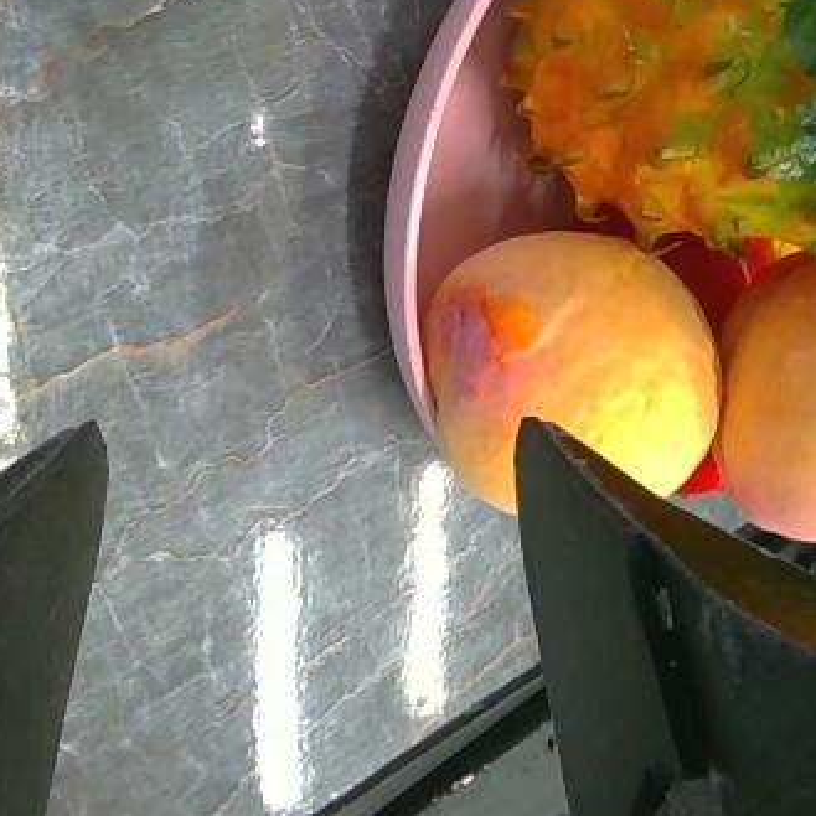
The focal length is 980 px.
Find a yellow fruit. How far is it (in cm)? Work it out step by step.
Position in the image: (566, 328)
Endpoints: (429, 384), (714, 351)
Span in pixels = sqrt((714 - 429)^2 + (384 - 351)^2) = 287 px
True span: about 6.8 cm
Depth = focal length * true span / span in pixels = 980 * 6.8 / 287 = 23.2 cm
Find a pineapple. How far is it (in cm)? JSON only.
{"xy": [787, 31], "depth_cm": 18.5}
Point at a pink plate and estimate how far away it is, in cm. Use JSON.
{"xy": [462, 197], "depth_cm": 27.2}
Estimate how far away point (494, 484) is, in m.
0.238
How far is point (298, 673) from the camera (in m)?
0.297
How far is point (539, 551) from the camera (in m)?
0.134
